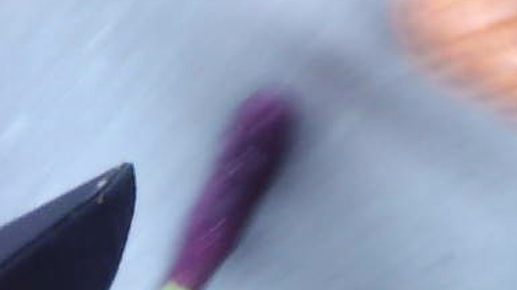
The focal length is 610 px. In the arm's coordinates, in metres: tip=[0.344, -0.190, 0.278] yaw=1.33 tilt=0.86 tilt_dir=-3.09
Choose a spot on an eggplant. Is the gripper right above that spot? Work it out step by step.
Eggplant: at (230, 203)
Going straight down, the gripper lands at: (485, 289)
Offset right in the picture ≈ -0.150 m
Offset up in the picture ≈ 0.053 m
Picture right, in the arm's axes = (cos(yaw), sin(yaw)) = (cos(1.33), sin(1.33)) = (0.238, 0.971)
Picture up, in the arm's axes = (-sin(yaw), cos(yaw)) = (-0.971, 0.238)
Move = offset right × picture right + offset up × picture up = -0.150 × (0.238, 0.971) + 0.053 × (-0.971, 0.238) = (-0.087, -0.133) m
New position = tip + move = (0.344, -0.190) + (-0.087, -0.133) = (0.257, -0.323) m
Length of the move = √((-0.087)² + (-0.133)²) = 0.159 m
Lined up (within 0.02 m)? 0.159 ≥ 0.02, so no
